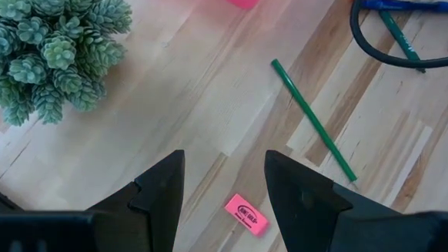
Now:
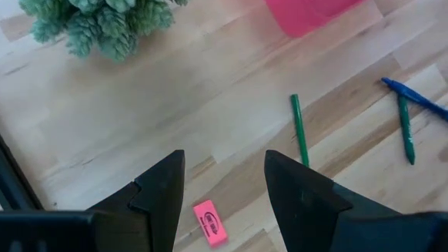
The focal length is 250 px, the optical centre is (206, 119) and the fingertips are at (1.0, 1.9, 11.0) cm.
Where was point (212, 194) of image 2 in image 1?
[237, 187]
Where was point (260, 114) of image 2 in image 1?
[249, 94]
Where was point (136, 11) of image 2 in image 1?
[86, 59]
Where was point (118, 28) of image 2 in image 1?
[74, 83]
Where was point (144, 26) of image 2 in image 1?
[99, 68]
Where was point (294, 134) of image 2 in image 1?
[290, 97]
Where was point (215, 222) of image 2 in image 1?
[251, 212]
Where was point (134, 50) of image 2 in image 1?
[104, 92]
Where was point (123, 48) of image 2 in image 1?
[90, 97]
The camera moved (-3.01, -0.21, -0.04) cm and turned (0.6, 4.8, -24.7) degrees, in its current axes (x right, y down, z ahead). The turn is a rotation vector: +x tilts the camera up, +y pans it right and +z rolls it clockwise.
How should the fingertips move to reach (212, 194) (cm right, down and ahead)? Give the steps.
In image 1: (237, 187)
Lens distortion: small
With the camera's turn undone = (237, 187) rotated by (-0.6, -4.8, 24.7) degrees = (185, 192)
Parallax in x = 185 - 212 = -27 px
Pixels from centre = 185 - 206 = -21 px
Depth = (focal length * move right - pixels from centre * move ahead) / parallax = (250 * (-3.01) - (-21) * (-0.04)) / (-27) = (-752.5 - 0.84) / (-27) = -753.34 / (-27) = 27.9 cm
Right of the camera = (x - centre x) * depth / focal length = (212 - 206) * 27.9 / 250 = 0.7 cm
Down from the camera = (y - centre y) * depth / focal length = (194 - 119) * 27.9 / 250 = 8.4 cm
Offset = (right, down, depth) - fingertips = (0.7, 8.4, 27.9) - (1.0, 1.9, 11.0) = (-0.3, 6.5, 16.9) cm
Between the fingers? no
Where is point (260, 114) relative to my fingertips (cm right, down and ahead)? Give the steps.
In image 1: (249, 94)
Lens distortion: small
With the camera's turn undone = (249, 94) rotated by (-0.6, -4.8, 24.7) degrees = (234, 112)
Parallax in x = 234 - 260 = -26 px
Pixels from centre = 234 - 206 = 28 px
Depth = (focal length * move right - pixels from centre * move ahead) / parallax = (250 * (-3.01) - 28 * (-0.04)) / (-26) = (-752.5 - (-1.12)) / (-26) = -751.38 / (-26) = 28.9 cm
Right of the camera = (x - centre x) * depth / focal length = (260 - 206) * 28.9 / 250 = 6.2 cm
Down from the camera = (y - centre y) * depth / focal length = (114 - 119) * 28.9 / 250 = -0.6 cm
Offset = (right, down, depth) - fingertips = (6.2, -0.6, 28.9) - (1.0, 1.9, 11.0) = (5.2, -2.5, 17.9) cm
Between the fingers? no
